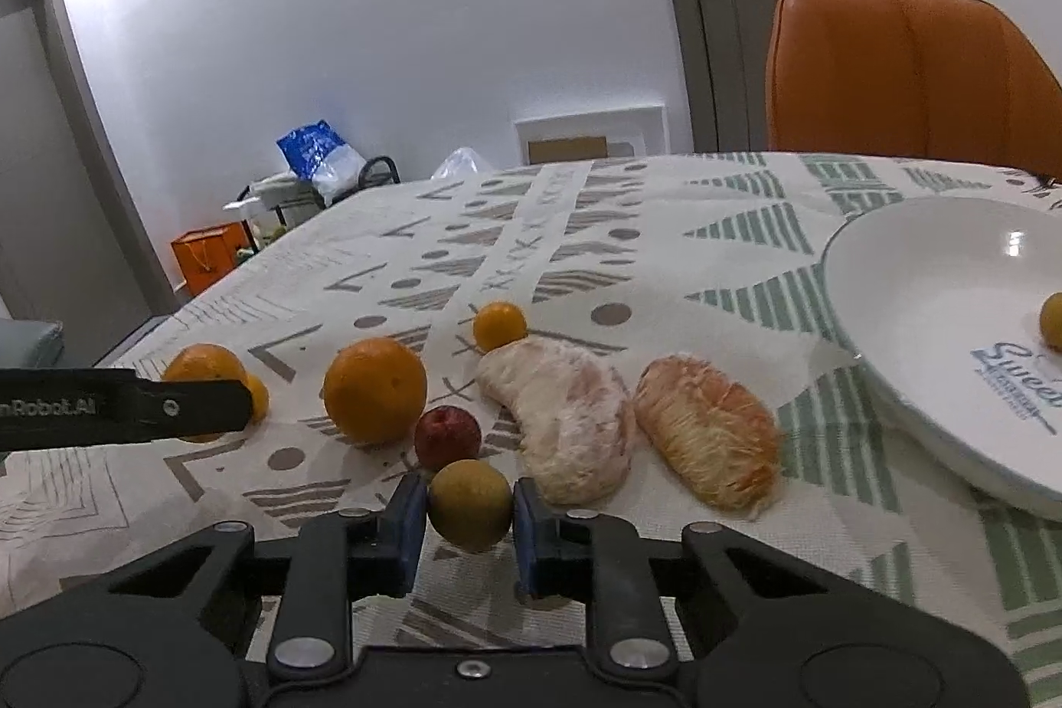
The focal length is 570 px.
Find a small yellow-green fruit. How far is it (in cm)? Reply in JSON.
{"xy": [467, 496], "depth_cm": 12.6}
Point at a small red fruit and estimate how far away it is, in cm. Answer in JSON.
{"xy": [446, 434], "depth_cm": 20.1}
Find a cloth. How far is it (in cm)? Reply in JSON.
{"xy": [638, 261], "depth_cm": 29.5}
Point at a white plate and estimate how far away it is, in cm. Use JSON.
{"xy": [939, 290], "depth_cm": 19.6}
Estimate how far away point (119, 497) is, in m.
0.23
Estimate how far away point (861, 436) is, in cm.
16.2
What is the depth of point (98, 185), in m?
2.19
